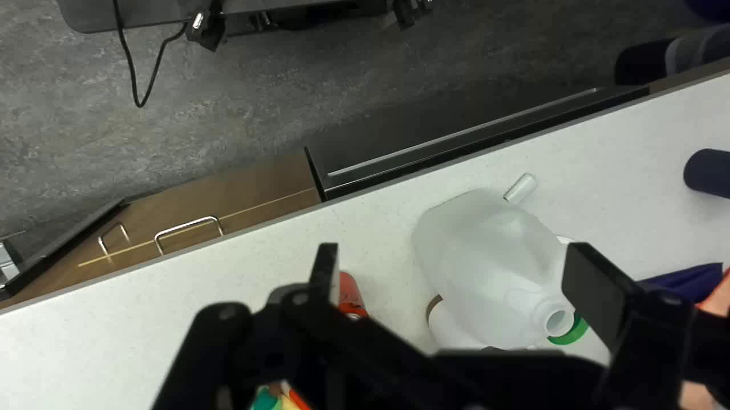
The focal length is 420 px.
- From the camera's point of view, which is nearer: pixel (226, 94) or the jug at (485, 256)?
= jug at (485, 256)
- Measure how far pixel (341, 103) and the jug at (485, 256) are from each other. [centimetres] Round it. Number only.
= 108
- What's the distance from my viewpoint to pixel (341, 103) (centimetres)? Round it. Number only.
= 147
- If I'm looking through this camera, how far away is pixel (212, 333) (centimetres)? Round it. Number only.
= 10
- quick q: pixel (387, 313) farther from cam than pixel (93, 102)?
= no
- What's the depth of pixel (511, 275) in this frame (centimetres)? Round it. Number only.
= 46
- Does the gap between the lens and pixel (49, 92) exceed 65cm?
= yes
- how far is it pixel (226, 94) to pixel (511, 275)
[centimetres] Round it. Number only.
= 119
